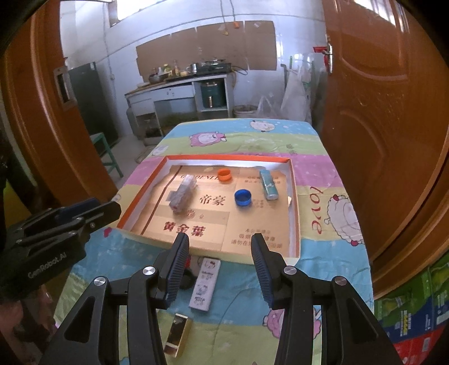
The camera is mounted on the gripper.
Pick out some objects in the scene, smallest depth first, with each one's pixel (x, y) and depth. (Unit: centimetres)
1. white rectangular box: [201, 299]; 19.0 cm
2. clear plastic package: [270, 192]; 30.2 cm
3. clear plastic package: [179, 200]; 30.6 cm
4. blue bottle cap: [242, 197]; 30.6 cm
5. orange plastic ring: [224, 174]; 37.8 cm
6. white plastic bag: [299, 95]; 112.9 cm
7. green stool: [95, 138]; 118.5 cm
8. white plastic bag: [265, 109]; 119.7 cm
9. black gas stove: [215, 66]; 128.0 cm

